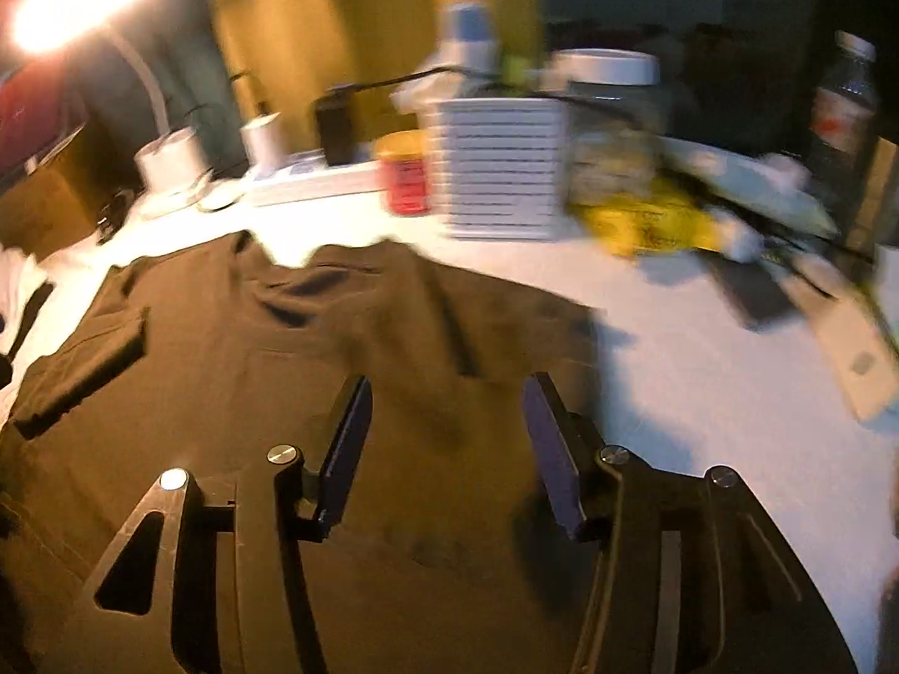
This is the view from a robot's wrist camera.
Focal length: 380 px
Suppose a half-photo thumbnail must exclude the phone. Which half, left or right, should it show?
[a] right
[b] left
[b] left
Gust hitting the phone on its centre-facing side: would it move left or right in the photo?
[a] left
[b] right
[b] right
